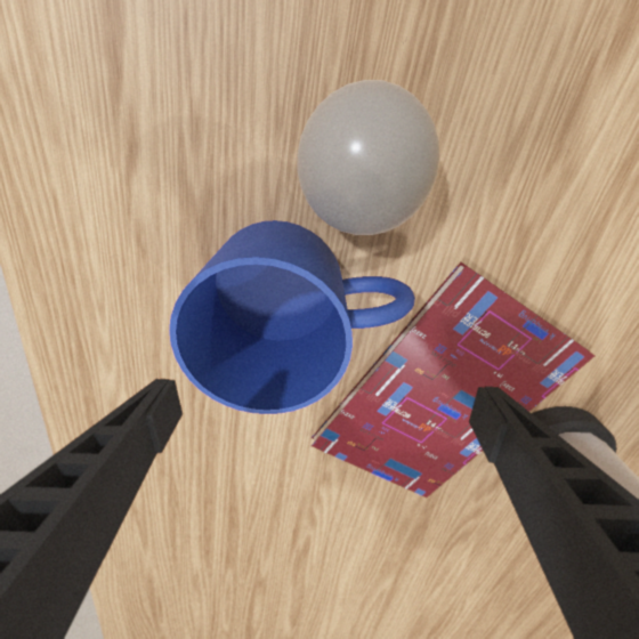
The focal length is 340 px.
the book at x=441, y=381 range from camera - 26 centimetres.
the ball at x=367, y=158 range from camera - 13 centimetres.
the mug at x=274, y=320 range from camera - 24 centimetres.
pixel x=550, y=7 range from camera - 17 centimetres.
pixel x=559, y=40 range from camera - 17 centimetres.
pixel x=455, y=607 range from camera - 43 centimetres.
